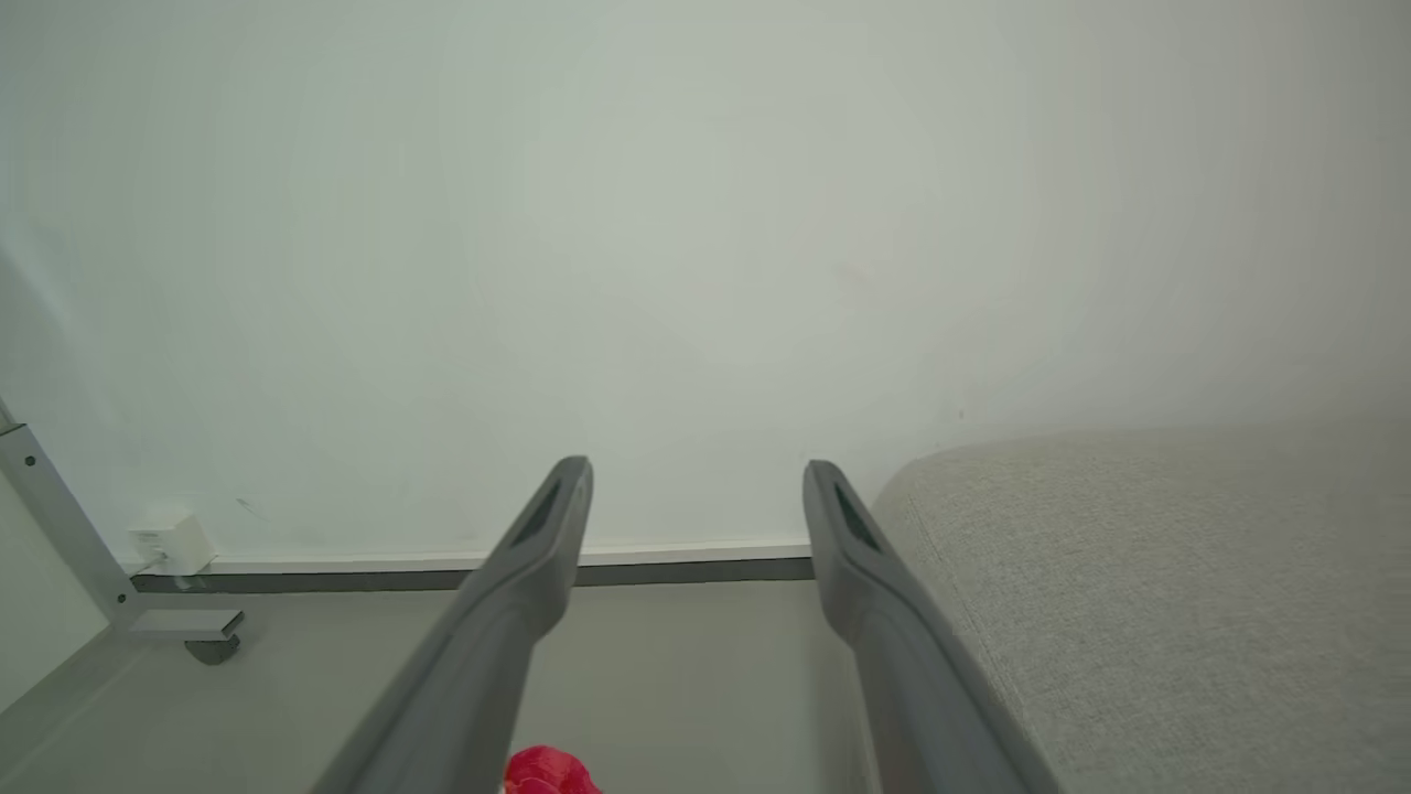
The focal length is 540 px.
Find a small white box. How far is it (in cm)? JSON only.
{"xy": [170, 542], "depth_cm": 77.7}
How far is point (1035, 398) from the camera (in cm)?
64.2
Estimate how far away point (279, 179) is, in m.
0.58
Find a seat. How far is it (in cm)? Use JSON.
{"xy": [1159, 573], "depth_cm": 27.0}
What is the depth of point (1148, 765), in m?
0.20
